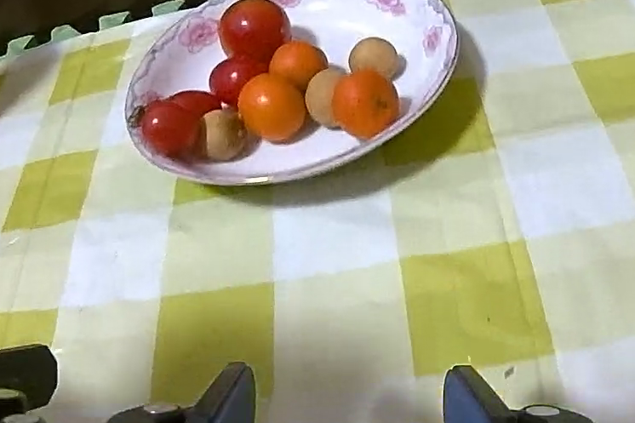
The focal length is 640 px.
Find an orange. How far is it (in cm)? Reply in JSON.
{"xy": [272, 111], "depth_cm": 30.9}
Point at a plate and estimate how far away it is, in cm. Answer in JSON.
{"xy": [334, 3], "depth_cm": 37.9}
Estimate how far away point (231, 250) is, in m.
0.299
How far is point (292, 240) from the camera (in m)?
0.296
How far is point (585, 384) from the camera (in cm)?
22.5
